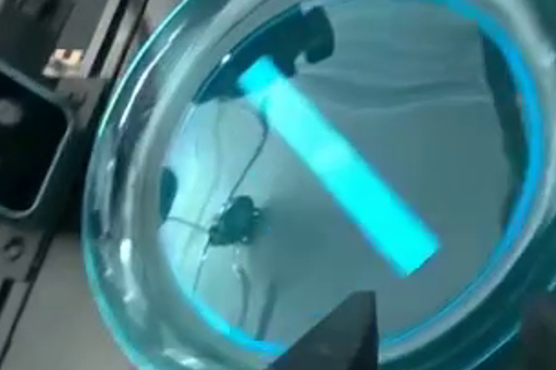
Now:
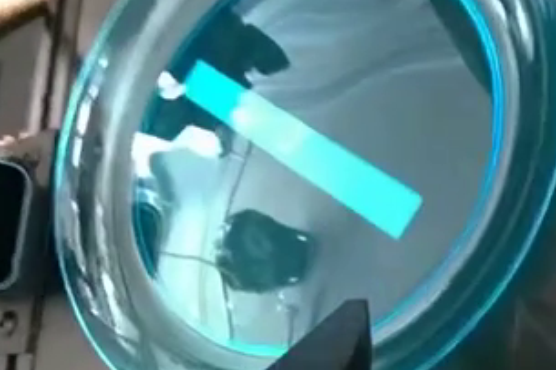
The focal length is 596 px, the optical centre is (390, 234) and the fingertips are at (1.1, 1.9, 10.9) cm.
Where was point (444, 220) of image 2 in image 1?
[454, 271]
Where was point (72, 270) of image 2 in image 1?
[94, 225]
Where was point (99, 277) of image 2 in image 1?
[118, 240]
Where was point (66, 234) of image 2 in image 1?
[97, 188]
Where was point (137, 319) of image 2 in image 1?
[149, 291]
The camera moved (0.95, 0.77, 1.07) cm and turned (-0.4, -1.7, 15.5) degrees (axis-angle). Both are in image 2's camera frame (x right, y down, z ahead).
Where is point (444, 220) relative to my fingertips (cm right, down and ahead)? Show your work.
In image 1: (454, 271)
Lens distortion: small
Corrected for the turn = (454, 271) rotated by (0.4, 1.7, -15.5) degrees = (479, 246)
Shift in x = 479 - 444 = 35 px
Pixels from centre = 479 - 390 = 89 px
Depth = (focal length × move right - pixels from centre × move ahead) / shift = (596 × 0.95 - 89 × 1.07) / 35 = (566.2 - 95.23) / 35 = 470.97 / 35 = 13.5 cm
Right of the camera = (x - centre x) × depth / focal length = (444 - 390) × 13.5 / 596 = 1.2 cm
Down from the camera = (y - centre y) × depth / focal length = (220 - 234) × 13.5 / 596 = -0.3 cm
Offset = (right, down, depth) - fingertips = (1.2, -0.3, 13.5) - (1.1, 1.9, 10.9) = (0.1, -2.2, 2.6) cm
Between the fingers? no
